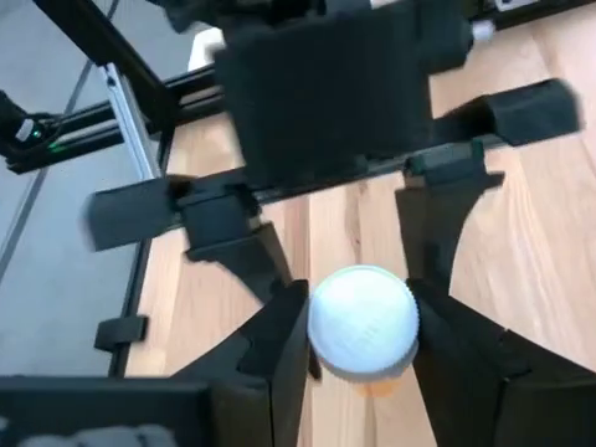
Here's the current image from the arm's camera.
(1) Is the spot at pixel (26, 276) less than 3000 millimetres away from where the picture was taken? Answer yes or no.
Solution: Yes.
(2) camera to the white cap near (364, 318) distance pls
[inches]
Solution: 3.6
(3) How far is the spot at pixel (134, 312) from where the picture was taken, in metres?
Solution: 0.401
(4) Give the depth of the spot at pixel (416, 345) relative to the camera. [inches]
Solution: 3.5
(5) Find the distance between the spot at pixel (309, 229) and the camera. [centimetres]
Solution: 37.1
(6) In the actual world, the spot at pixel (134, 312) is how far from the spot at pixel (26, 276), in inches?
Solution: 68.1
